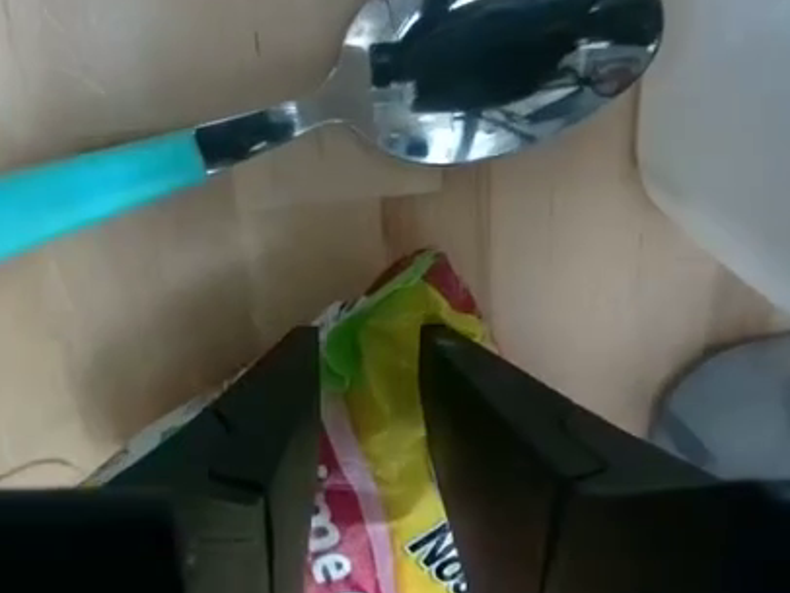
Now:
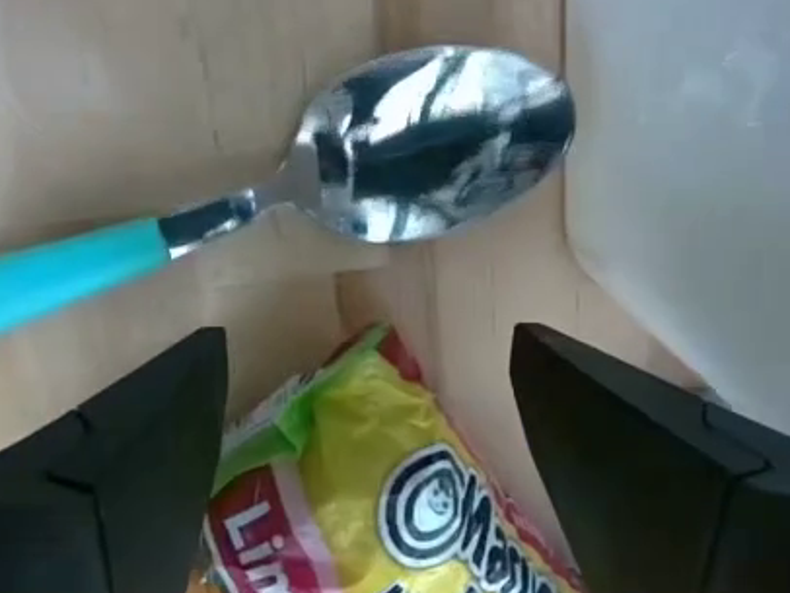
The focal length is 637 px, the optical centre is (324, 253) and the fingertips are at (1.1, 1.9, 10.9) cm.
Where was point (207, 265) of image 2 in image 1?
[246, 185]
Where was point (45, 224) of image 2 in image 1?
[74, 136]
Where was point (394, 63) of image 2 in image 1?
out of view
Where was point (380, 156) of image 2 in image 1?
[444, 66]
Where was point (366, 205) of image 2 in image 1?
[427, 121]
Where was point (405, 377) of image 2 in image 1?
[456, 308]
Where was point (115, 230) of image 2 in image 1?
[148, 144]
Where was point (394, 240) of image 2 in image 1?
[450, 159]
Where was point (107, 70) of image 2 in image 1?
out of view
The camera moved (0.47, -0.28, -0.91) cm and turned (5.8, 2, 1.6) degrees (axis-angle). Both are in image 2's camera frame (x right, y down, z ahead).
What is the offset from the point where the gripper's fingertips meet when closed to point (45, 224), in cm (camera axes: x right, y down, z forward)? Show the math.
Match in image 1: (74, 136)
Lens distortion: small
With the camera's turn undone = (74, 136) rotated by (-5.8, -2, -1.6) degrees = (49, 208)
Parallax in y = 208 - 224 = -16 px
Pixels from centre = 208 - 253 = -45 px
Depth = (focal length * move down - pixels from centre * move ahead) / parallax = (637 * (-0.28) - (-45) * (-0.91)) / (-16) = (-178.36 - 40.95) / (-16) = -219.31 / (-16) = 13.7 cm
Right of the camera = (x - centre x) * depth / focal length = (45 - 324) * 13.7 / 637 = -6.0 cm
Down from the camera = (y - centre y) * depth / focal length = (224 - 253) * 13.7 / 637 = -0.6 cm
Offset = (right, down, depth) - fingertips = (-6.0, -0.6, 13.7) - (1.1, 1.9, 10.9) = (-7.1, -2.5, 2.8) cm
Would closing now pinch that exact spot? no
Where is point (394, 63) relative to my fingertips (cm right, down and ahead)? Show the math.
Match in image 1: out of view, so can't triangulate
Depth by eye ~ 12.1 cm
Right of the camera = (x - centre x) * depth / focal length = (394 - 324) * 12.1 / 637 = 1.3 cm
Down from the camera = (y - centre y) * depth / focal length = (63 - 253) * 12.1 / 637 = -3.6 cm
Offset = (right, down, depth) - fingertips = (1.3, -3.6, 12.1) - (1.1, 1.9, 10.9) = (0.2, -5.5, 1.2) cm
Would closing now pinch that exact spot? no
